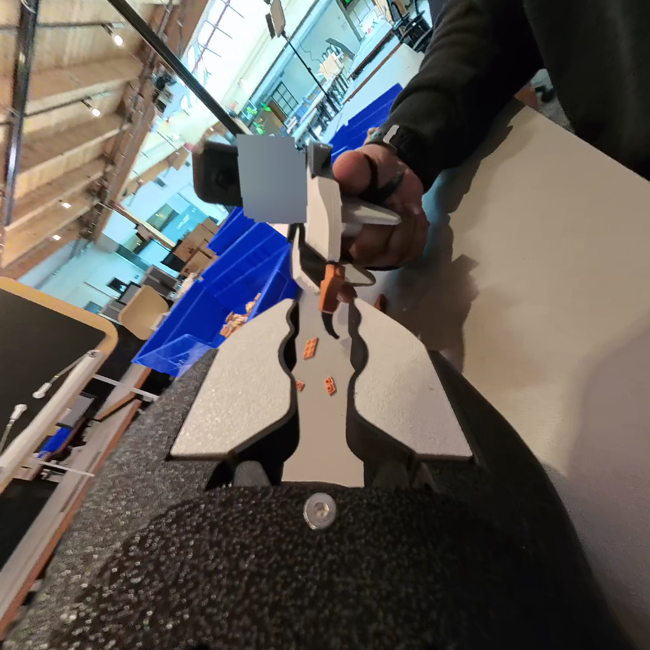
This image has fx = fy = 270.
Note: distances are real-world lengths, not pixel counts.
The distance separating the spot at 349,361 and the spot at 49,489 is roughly 2701 millimetres.
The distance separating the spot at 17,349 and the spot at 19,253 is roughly 6614 millimetres.
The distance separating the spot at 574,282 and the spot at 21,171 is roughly 5755 millimetres.
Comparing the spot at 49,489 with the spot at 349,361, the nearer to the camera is the spot at 349,361.
